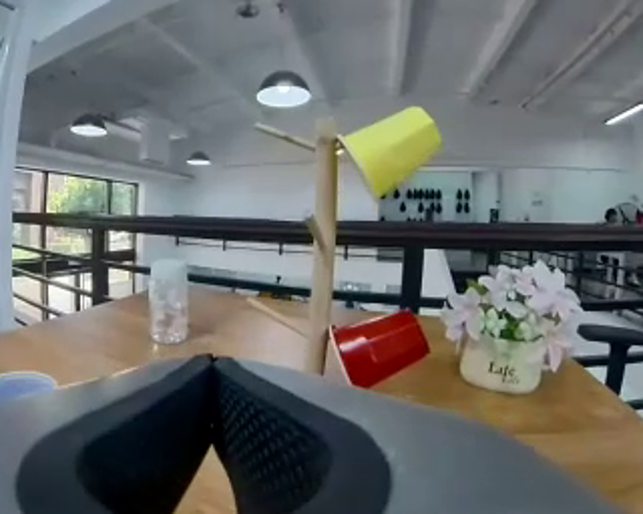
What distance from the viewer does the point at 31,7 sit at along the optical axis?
87.4cm

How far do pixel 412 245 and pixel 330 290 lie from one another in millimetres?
694

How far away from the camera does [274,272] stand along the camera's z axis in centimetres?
723.8

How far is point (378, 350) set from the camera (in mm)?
278

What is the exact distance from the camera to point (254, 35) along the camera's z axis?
333.8 centimetres

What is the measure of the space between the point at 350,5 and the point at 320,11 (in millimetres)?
382

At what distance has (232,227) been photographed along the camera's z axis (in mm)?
1021

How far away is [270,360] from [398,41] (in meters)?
4.840

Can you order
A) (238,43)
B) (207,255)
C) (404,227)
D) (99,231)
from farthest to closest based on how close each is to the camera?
(207,255) > (238,43) > (99,231) > (404,227)

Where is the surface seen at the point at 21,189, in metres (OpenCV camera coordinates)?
(-5.052, -1.018, 3.391)

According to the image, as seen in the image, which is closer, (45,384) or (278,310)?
(45,384)

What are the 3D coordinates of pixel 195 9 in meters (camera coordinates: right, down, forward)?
(-1.246, -2.858, 2.555)

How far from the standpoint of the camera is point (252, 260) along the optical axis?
7.274 m

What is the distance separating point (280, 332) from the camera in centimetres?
62.5

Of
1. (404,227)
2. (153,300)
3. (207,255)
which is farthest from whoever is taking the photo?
(207,255)

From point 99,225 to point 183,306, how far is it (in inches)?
39.87

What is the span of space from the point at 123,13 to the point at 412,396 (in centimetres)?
195.0

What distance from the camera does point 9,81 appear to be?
2.983 ft

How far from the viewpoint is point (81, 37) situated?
111.6cm

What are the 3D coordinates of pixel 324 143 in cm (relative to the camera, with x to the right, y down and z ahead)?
(0.6, -10.6, 28.1)

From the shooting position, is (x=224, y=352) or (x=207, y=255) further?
(x=207, y=255)

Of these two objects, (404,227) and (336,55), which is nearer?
(404,227)

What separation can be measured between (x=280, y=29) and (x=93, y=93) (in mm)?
3394
